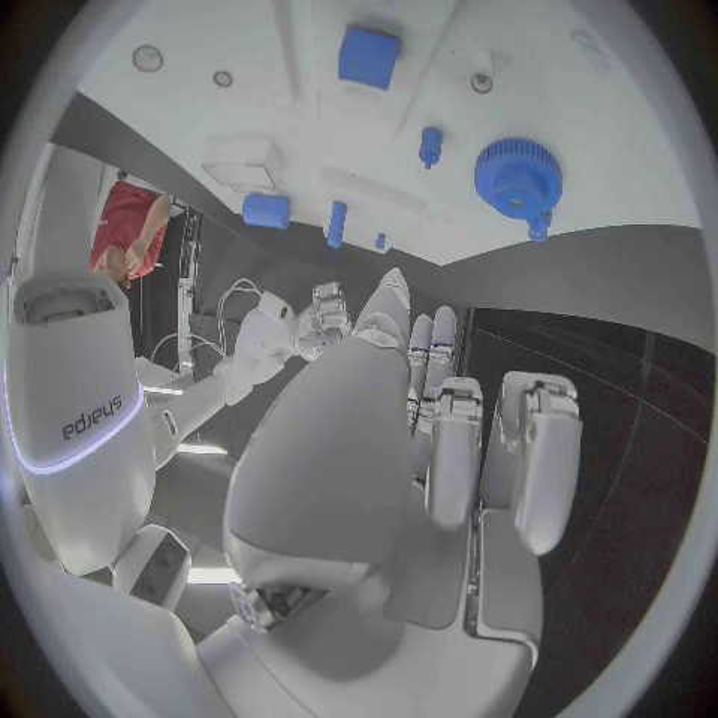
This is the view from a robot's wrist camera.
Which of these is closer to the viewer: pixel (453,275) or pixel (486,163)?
pixel (486,163)
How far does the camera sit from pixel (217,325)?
98.0 centimetres
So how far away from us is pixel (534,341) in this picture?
58.4 centimetres
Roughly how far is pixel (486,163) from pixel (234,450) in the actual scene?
159.5 centimetres
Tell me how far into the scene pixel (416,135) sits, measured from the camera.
9.9 centimetres
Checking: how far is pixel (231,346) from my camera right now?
99.3 centimetres
